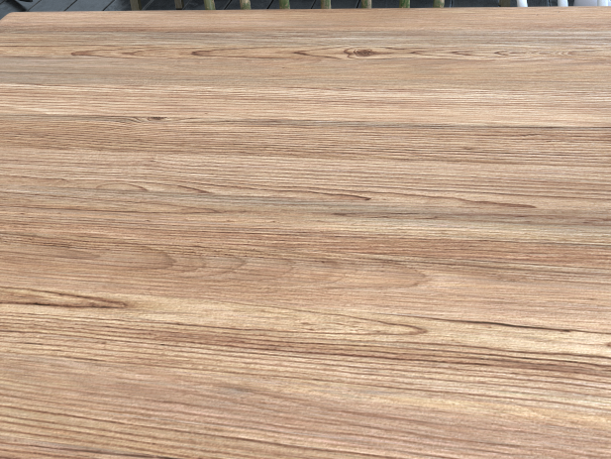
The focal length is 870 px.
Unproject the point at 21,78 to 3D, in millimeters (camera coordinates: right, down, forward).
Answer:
(-391, -204, 1168)

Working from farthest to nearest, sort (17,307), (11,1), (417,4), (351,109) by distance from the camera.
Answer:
(11,1)
(417,4)
(351,109)
(17,307)

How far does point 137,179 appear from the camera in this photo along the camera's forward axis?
0.93 metres

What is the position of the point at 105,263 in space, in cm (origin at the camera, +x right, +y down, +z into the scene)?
(-18, 3, 81)

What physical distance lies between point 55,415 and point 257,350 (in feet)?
0.51

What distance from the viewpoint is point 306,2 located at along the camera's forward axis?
3325 millimetres

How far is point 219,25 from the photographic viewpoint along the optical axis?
49.9 inches

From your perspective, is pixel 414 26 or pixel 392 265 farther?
pixel 414 26

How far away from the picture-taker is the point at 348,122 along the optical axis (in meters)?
1.00

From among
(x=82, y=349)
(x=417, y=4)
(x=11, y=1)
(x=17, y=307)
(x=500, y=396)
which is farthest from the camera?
(x=11, y=1)

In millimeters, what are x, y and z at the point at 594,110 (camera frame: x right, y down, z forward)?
(321, -132, 976)

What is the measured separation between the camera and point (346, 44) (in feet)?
3.86

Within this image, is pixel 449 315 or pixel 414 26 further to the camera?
pixel 414 26

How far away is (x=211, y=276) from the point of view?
78 cm

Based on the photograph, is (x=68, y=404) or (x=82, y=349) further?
(x=82, y=349)

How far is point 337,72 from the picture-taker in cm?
111

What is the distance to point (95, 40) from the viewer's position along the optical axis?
49.6 inches

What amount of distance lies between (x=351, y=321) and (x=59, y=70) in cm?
66

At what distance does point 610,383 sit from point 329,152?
40cm

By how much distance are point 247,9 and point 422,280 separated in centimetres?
73

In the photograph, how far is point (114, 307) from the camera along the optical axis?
29.8 inches

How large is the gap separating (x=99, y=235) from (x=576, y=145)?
50cm

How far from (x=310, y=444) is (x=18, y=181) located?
490mm
